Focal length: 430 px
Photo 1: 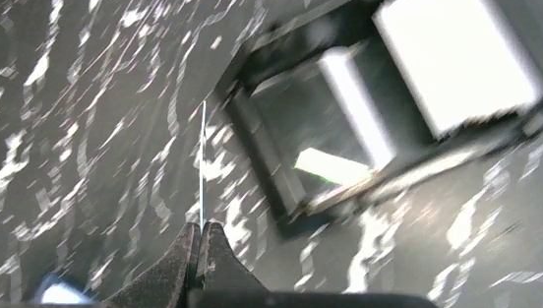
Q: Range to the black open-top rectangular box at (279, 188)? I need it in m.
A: Around 0.322 metres.
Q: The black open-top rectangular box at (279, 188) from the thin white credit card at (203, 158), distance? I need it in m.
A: Around 0.066 metres.
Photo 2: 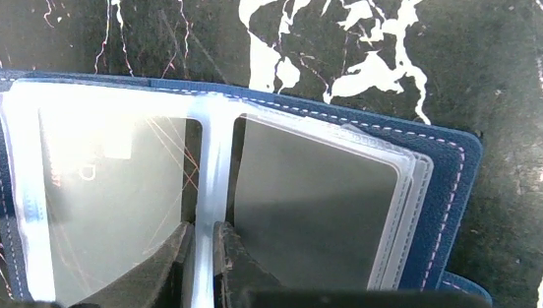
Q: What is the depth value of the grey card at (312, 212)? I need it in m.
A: Around 0.127 metres.
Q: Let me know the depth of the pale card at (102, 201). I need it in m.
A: Around 0.147 metres.
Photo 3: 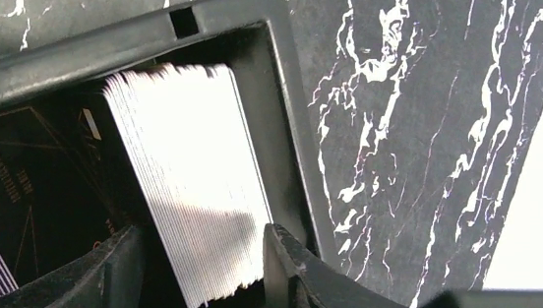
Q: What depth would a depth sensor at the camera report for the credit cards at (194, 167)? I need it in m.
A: Around 0.139 metres.
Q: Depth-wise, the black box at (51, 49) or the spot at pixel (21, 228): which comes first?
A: The black box at (51, 49).
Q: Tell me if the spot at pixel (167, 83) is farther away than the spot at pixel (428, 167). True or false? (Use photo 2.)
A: True.
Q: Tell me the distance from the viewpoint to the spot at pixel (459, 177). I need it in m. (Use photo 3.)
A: Around 0.361 metres.
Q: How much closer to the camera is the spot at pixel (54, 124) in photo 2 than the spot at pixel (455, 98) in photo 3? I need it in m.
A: 0.202 metres.
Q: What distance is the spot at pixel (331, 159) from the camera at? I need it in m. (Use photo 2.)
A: Around 0.122 metres.
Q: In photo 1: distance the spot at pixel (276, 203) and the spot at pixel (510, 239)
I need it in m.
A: Around 0.157 metres.
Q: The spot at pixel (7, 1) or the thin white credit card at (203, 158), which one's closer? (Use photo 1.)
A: The thin white credit card at (203, 158).
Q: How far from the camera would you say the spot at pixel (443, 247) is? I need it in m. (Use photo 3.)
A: Around 0.362 metres.
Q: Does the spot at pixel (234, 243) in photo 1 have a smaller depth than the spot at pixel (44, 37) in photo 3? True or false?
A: False.
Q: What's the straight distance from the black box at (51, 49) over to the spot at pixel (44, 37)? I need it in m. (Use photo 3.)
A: Around 0.079 metres.
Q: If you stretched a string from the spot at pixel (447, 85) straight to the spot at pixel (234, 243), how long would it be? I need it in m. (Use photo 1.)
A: Around 0.180 metres.
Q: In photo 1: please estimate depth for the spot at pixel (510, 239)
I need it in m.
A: Around 0.296 metres.
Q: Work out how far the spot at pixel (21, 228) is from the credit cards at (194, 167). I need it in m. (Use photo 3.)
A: Around 0.066 metres.
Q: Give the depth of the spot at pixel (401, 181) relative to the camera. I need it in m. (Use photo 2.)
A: Around 0.116 metres.
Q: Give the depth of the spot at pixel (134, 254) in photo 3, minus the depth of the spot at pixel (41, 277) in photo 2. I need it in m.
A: -0.029 metres.
